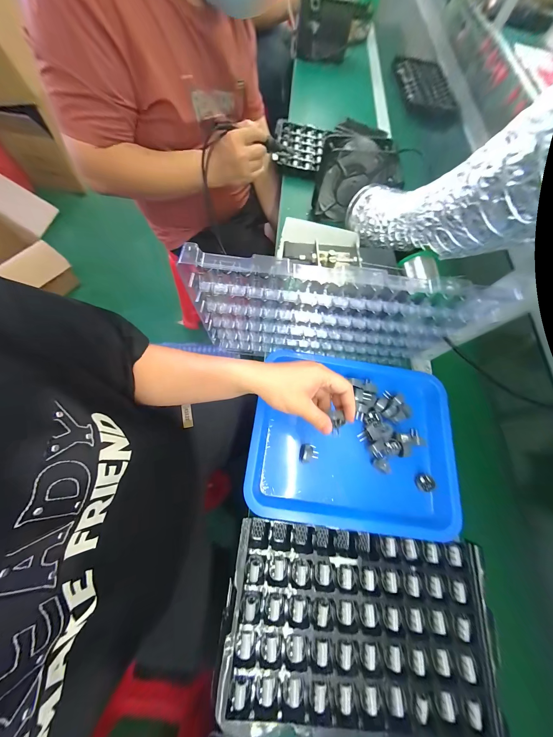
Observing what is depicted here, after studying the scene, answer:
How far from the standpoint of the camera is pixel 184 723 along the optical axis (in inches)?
25.92

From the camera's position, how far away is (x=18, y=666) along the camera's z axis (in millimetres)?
158

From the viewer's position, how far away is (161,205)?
57.7cm

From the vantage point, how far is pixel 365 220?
0.48 meters

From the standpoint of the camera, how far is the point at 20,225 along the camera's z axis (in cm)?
107.6

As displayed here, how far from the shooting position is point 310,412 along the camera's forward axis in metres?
0.31

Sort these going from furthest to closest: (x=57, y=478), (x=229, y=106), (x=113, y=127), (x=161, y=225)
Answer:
1. (x=161, y=225)
2. (x=229, y=106)
3. (x=113, y=127)
4. (x=57, y=478)

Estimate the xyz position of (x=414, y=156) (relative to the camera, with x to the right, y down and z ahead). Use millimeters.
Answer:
(596, -917, 1014)

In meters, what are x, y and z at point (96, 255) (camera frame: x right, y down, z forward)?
(-1.085, -0.682, 1.416)

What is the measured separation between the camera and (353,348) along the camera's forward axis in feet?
1.33

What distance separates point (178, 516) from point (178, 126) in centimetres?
84.9

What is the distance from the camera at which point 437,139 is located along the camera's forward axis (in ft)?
3.16

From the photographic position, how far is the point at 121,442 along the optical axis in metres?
0.26

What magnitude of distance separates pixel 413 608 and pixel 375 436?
0.22 meters

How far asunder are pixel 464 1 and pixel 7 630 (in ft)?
9.45

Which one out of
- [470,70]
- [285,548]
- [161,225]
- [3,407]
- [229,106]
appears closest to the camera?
[3,407]

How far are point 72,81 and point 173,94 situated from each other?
0.17 meters

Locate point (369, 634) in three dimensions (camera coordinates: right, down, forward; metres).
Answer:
(0.120, 0.342, 0.302)

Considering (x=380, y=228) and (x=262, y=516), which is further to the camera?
(x=380, y=228)

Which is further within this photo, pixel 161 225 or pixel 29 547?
pixel 161 225

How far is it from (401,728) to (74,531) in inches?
16.74

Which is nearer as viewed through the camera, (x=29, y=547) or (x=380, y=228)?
(x=29, y=547)

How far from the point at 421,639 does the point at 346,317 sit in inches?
16.90
